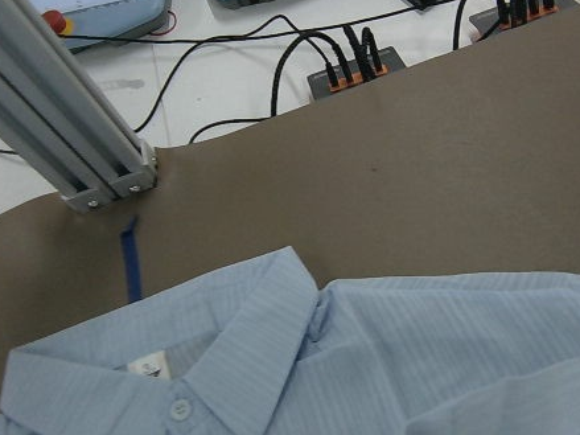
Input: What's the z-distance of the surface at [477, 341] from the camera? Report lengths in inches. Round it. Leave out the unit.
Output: 14
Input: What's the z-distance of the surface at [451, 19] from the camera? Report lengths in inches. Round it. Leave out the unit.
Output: 24
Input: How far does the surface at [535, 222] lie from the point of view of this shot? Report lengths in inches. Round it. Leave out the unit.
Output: 15
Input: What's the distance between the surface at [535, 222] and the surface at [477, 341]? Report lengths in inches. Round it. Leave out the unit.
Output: 3
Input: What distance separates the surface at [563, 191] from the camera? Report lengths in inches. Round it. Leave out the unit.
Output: 15
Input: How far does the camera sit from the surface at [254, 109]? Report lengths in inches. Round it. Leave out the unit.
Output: 25
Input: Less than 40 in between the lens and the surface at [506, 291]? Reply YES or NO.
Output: YES.
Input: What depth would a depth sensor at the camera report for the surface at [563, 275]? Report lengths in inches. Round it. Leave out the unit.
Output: 14
